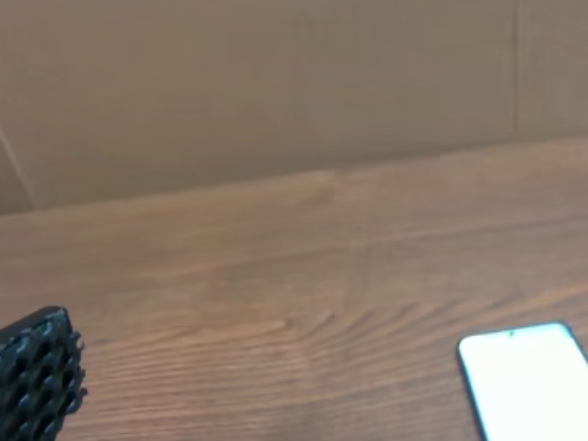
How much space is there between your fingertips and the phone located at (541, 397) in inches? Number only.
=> 11
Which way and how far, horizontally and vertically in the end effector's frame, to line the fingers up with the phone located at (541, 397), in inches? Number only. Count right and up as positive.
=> 5, -8
